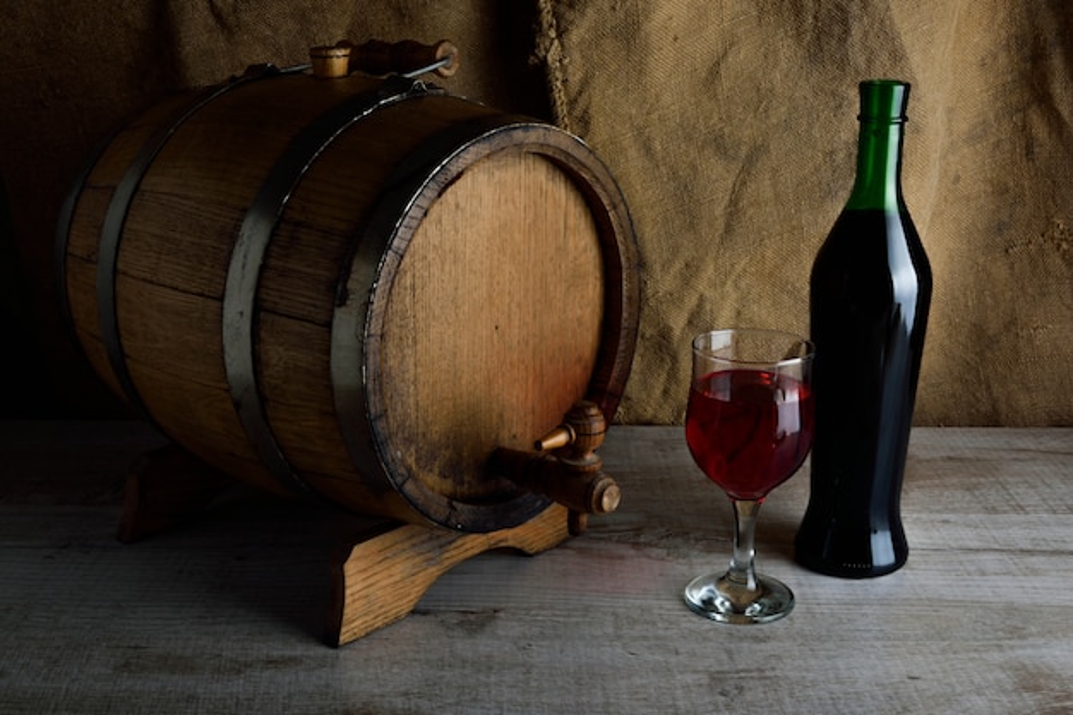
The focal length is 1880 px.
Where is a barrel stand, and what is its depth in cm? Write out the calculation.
Pixel: (355, 563)
Endpoints: (125, 504), (578, 532)
Apparent size = √((578 − 125)² + (532 − 504)²) = 454 px
Actual size ≈ 28.1 cm
Depth = focal length × actual size ÷ apparent size = 1880 × 28.1 ÷ 454 = 116.4 cm
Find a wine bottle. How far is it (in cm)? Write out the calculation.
Pixel: (864, 355)
Endpoints: (851, 575), (885, 81)
Apparent size = √((885 − 851)² + (575 − 81)²) = 495 px
Actual size ≈ 30.9 cm
Depth = focal length × actual size ÷ apparent size = 1880 × 30.9 ÷ 495 = 117.4 cm
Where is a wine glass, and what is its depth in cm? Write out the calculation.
Pixel: (748, 453)
Endpoints: (737, 621), (755, 330)
Apparent size = √((755 − 737)² + (621 − 330)²) = 292 px
Actual size ≈ 17.5 cm
Depth = focal length × actual size ÷ apparent size = 1880 × 17.5 ÷ 292 = 112.7 cm
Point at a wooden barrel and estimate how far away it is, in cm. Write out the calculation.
Pixel: (352, 288)
Endpoints: (59, 237), (635, 335)
Apparent size = √((635 − 59)² + (335 − 237)²) = 584 px
Actual size ≈ 35.0 cm
Depth = focal length × actual size ÷ apparent size = 1880 × 35.0 ÷ 584 = 112.7 cm
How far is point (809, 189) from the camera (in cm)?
140.3
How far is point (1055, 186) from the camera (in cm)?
141.2
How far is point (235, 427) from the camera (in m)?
1.131
